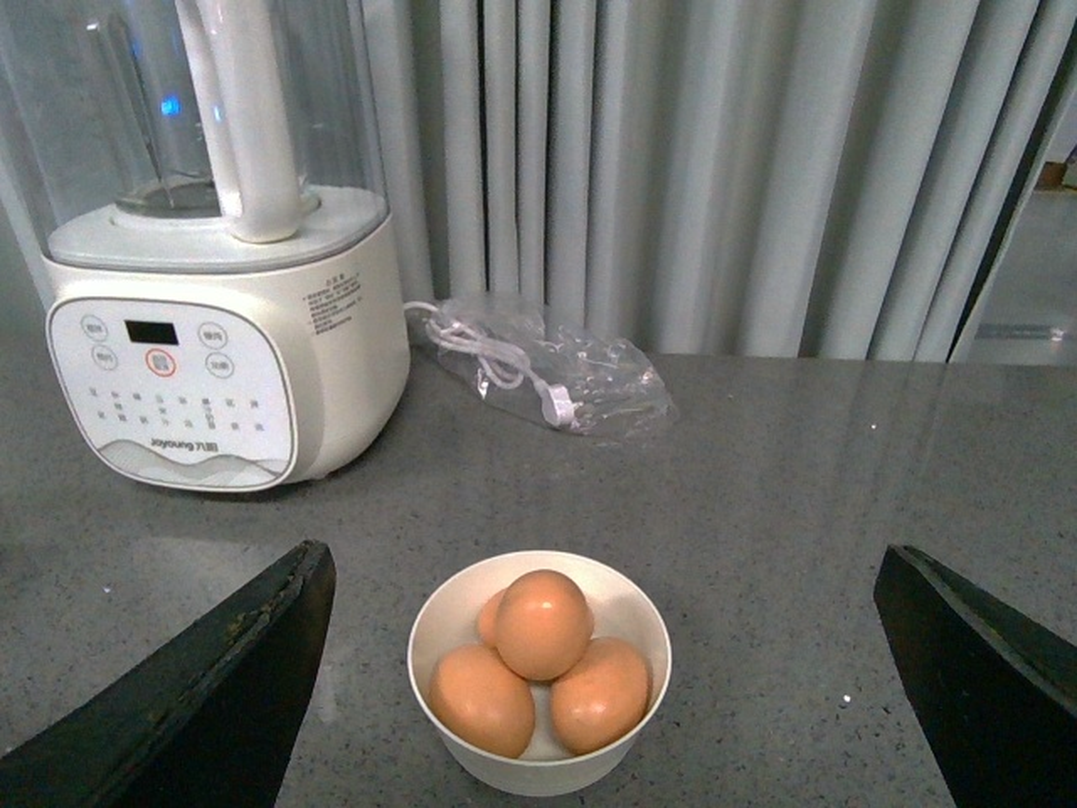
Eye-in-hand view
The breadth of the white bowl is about 0.12 m.
